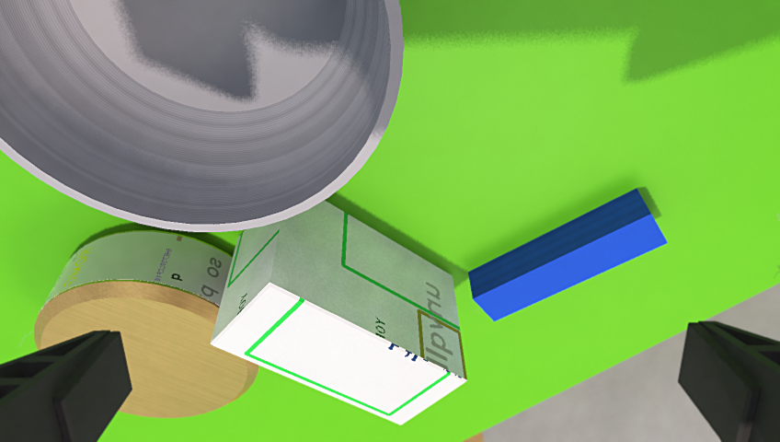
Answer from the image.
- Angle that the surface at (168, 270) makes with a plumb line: 0 deg
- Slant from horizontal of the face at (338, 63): 56 deg
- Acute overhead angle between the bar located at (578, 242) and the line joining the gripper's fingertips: 35 deg
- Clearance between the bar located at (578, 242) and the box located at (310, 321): 0.3 inches
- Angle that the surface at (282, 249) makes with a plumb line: 0 deg
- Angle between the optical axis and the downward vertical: 40 deg
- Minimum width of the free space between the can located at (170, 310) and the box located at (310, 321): 0.3 inches
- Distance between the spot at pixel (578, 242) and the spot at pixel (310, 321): 4.2 inches
